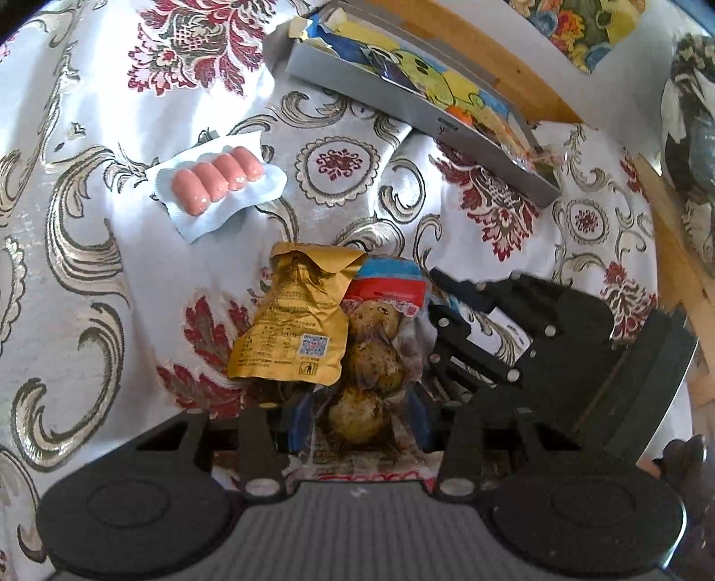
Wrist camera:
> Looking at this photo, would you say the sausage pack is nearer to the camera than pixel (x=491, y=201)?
yes
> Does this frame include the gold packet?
yes
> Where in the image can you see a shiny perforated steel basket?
No shiny perforated steel basket in view, so I can't say.
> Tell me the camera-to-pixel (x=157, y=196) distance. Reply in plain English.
Roughly 0.175 metres.
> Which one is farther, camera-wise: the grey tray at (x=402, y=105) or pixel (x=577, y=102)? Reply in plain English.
Pixel (x=577, y=102) sits farther back.
